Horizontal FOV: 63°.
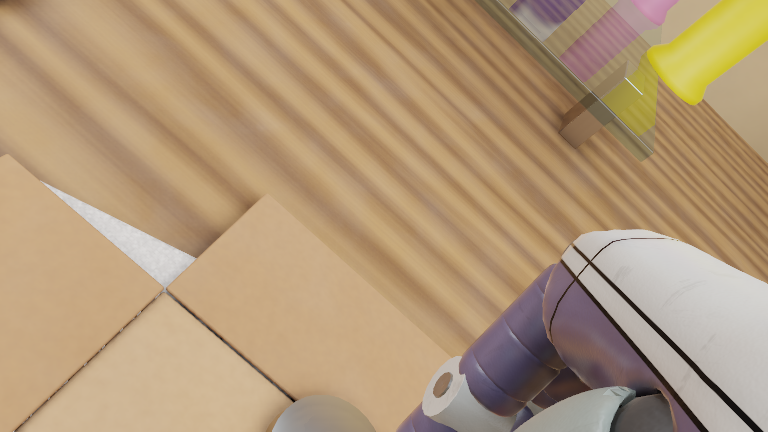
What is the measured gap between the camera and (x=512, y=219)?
57.7 centimetres

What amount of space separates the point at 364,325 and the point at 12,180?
20.1 centimetres

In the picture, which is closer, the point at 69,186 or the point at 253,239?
the point at 69,186

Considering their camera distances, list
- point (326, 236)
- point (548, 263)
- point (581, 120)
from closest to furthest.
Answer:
point (326, 236) → point (548, 263) → point (581, 120)

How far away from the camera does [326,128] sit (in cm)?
48.9

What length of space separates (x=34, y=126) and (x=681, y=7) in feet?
4.309

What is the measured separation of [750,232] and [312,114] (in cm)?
80.0

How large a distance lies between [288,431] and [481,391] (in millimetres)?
187

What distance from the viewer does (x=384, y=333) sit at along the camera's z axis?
383 millimetres

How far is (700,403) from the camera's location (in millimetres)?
69

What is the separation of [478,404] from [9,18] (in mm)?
371

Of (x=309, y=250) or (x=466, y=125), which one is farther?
(x=466, y=125)

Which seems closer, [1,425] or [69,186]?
[1,425]

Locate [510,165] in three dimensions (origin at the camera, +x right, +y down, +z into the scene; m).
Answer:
(0.128, -0.051, 0.633)

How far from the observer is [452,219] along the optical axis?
52.1cm

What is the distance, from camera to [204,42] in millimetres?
460

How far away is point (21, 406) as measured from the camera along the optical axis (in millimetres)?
248

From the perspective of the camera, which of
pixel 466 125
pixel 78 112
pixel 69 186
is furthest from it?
pixel 466 125

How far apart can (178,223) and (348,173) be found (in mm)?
151

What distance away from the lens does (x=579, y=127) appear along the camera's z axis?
734 mm

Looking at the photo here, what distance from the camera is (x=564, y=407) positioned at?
0.085m

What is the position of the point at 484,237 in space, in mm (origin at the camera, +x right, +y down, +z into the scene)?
(86, 18, 534)

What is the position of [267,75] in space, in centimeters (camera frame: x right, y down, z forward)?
(-9.0, -10.9, 48.2)
